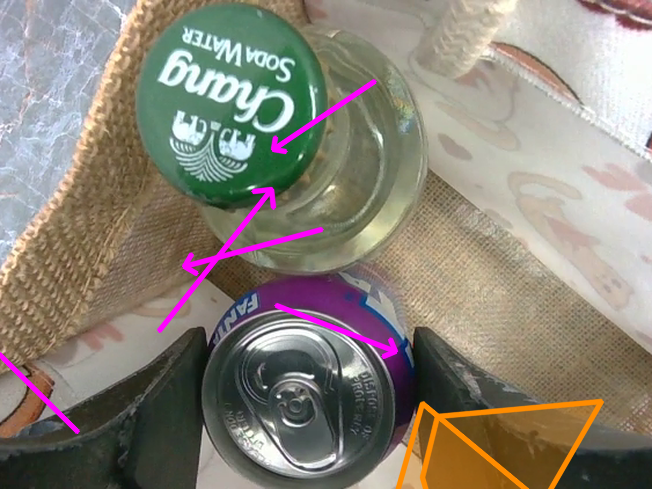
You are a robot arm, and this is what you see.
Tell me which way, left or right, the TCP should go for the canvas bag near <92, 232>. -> left
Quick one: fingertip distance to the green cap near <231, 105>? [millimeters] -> 101 mm
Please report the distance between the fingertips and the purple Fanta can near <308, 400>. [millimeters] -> 37 mm
